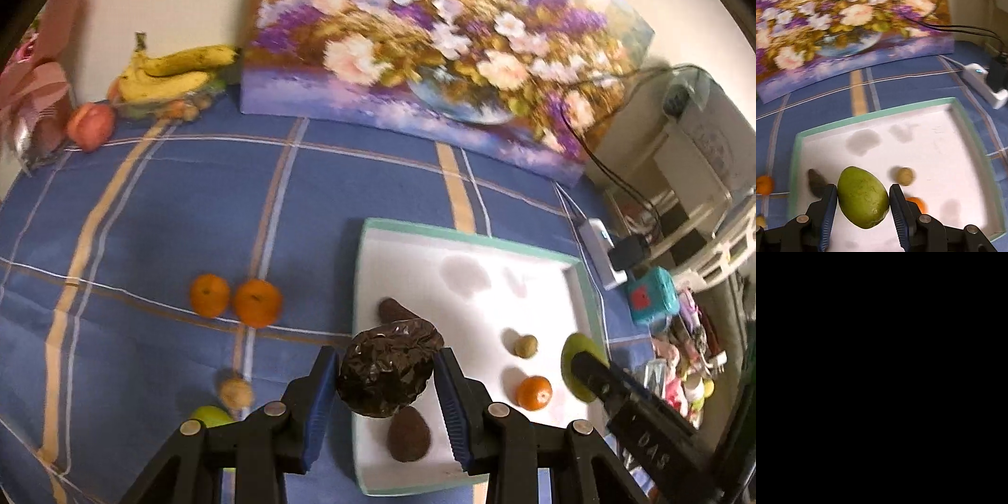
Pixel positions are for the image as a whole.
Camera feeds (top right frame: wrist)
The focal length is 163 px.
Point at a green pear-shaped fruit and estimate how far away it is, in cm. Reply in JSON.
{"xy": [864, 200], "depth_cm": 10.1}
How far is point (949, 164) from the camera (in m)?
0.215
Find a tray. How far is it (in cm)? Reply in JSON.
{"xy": [942, 137], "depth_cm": 23.9}
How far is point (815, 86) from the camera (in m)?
0.399
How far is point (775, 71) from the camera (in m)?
0.369
